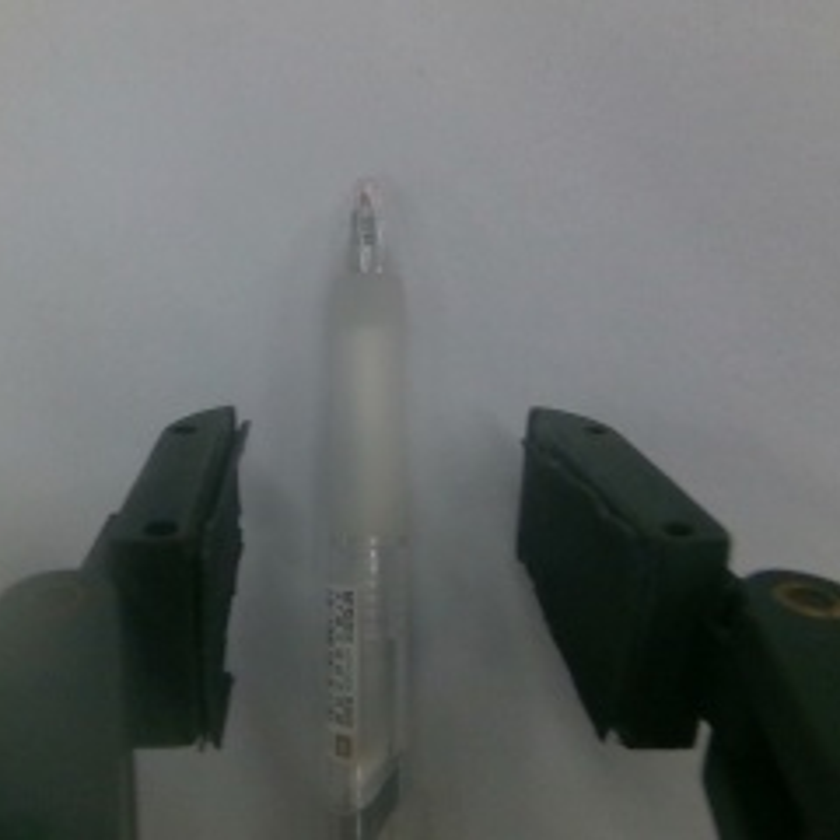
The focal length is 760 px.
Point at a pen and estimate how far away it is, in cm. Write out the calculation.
Pixel: (362, 596)
Endpoints: (331, 510), (405, 511)
Size in the image = sqrt((405 - 331)**2 + (511 - 510)**2) = 74 px
Actual size ~ 1.1 cm
Depth = focal length * actual size / size in the image = 760 * 1.1 / 74 = 11.3 cm
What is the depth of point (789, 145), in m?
0.118
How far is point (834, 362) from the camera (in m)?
0.114
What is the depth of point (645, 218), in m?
0.118
